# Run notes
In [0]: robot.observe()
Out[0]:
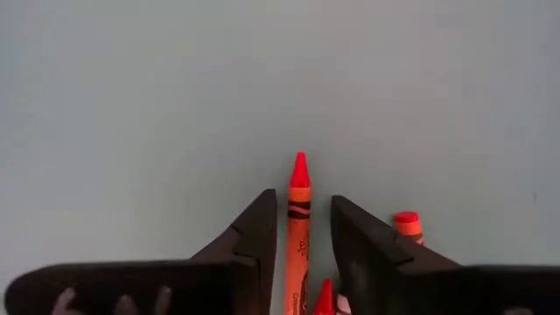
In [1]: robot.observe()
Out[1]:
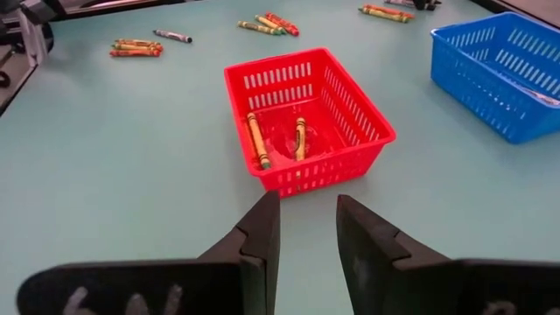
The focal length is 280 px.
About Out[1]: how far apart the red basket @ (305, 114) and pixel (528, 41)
about 266 millimetres

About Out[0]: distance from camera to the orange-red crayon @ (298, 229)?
about 97 millimetres

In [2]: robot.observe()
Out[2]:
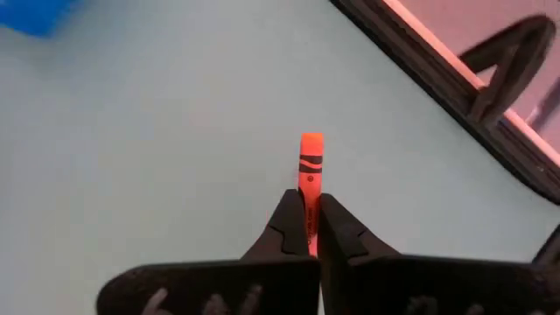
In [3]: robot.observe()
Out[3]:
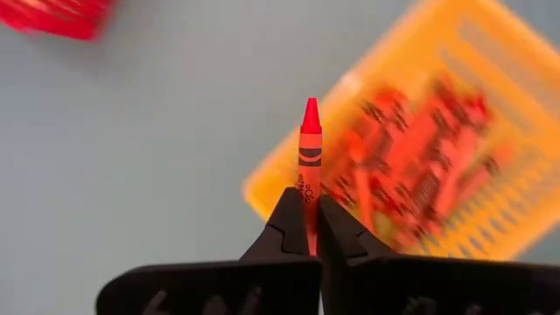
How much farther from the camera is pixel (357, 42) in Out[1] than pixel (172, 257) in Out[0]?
322 millimetres

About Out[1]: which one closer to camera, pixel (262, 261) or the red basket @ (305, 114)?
pixel (262, 261)

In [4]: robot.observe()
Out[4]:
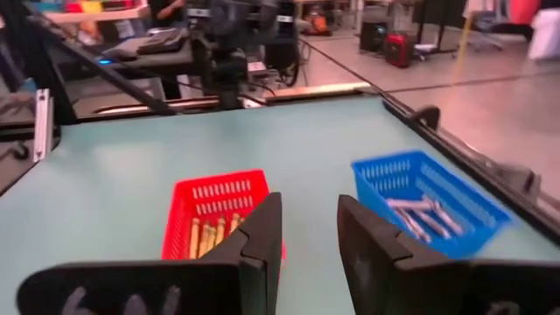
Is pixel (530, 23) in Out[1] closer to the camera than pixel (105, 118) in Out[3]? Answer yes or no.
no

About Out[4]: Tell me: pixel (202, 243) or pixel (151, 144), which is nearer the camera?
pixel (202, 243)

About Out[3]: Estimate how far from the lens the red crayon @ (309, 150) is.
about 96 millimetres

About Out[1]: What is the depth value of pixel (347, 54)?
about 408 millimetres

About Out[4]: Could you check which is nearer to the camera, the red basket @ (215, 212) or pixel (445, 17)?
the red basket @ (215, 212)

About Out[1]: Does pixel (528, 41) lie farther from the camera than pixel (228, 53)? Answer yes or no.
no

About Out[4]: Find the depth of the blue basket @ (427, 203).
about 385 millimetres

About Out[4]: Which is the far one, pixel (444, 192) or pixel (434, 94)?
pixel (434, 94)

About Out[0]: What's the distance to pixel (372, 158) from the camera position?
about 100 millimetres

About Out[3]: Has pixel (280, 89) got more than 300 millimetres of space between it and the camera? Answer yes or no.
no

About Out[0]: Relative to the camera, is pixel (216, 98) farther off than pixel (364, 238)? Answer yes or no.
yes

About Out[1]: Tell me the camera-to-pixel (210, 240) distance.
about 229 millimetres

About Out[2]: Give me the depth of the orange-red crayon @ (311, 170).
about 101 millimetres

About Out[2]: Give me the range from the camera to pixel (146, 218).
about 191 millimetres

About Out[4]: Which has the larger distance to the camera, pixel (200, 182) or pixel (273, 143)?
pixel (273, 143)

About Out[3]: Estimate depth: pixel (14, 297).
about 272 millimetres

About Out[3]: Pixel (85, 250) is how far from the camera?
about 254 millimetres

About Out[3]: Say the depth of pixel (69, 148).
about 259 millimetres

